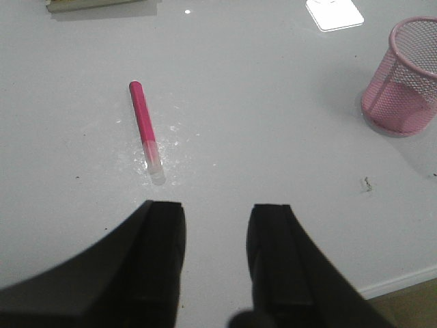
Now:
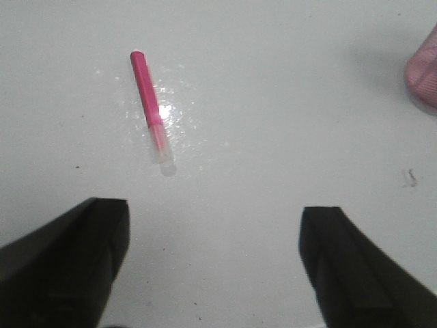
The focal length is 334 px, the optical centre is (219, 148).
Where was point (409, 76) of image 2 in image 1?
[364, 104]
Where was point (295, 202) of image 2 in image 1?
hidden
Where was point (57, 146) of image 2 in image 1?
[60, 159]
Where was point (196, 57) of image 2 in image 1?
[186, 87]
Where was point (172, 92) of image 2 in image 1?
[164, 115]
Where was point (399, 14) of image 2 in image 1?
[355, 55]
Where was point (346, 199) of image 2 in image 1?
[314, 204]
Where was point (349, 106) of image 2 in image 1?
[315, 127]
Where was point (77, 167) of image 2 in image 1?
[77, 177]
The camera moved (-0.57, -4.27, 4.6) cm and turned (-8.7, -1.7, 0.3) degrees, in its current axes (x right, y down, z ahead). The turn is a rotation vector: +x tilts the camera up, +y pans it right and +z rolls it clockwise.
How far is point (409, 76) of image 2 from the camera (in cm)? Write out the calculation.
In image 1: (364, 104)
Lens distortion: small
Corrected for the turn = (364, 104) rotated by (8.7, 1.7, -0.3) degrees = (381, 49)
Disparity in x = 381 − 409 = -28 px
Pixels from centre = 381 − 219 = 162 px
Depth = (focal length × move right − pixels from centre × move ahead) / disparity = (334 × (-0.57) − 162 × 4.6) / (-28) = (-190.38 − 745.2) / (-28) = -935.58 / (-28) = 33.4 cm
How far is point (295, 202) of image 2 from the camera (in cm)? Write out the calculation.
In image 1: hidden, so can't triangulate
Estimated depth ≈ 30.5 cm
